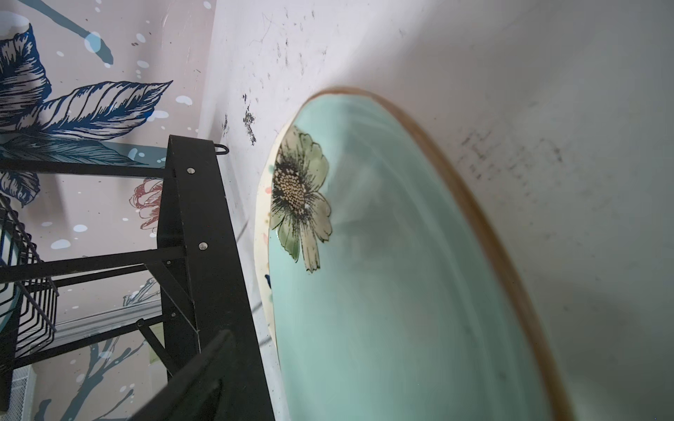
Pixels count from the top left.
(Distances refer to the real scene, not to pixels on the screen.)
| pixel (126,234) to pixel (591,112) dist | 83.8 centimeters. |
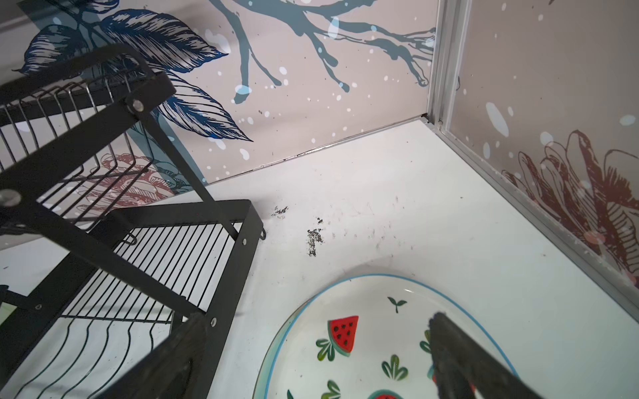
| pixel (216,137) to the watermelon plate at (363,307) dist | 43.9 centimeters. |
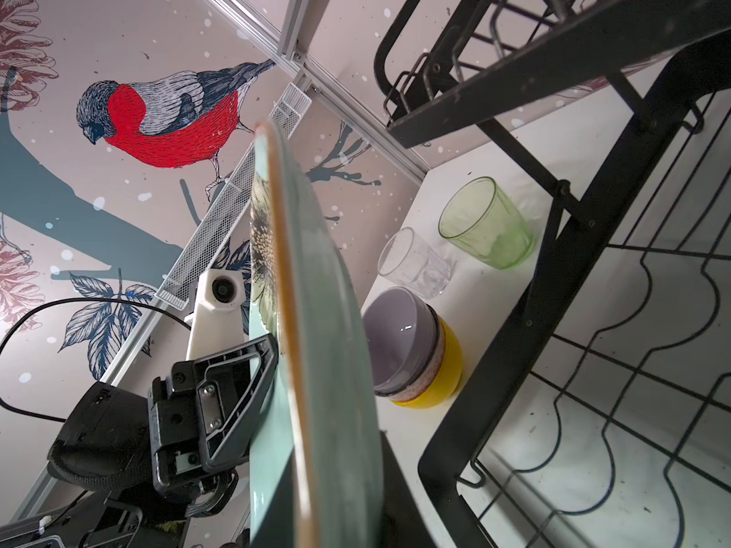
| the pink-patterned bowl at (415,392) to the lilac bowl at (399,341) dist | 5.6 centimeters. |
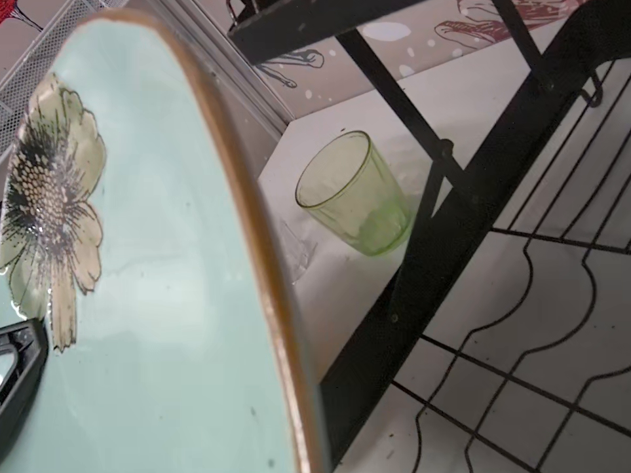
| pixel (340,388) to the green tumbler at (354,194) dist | 15.5 centimeters. |
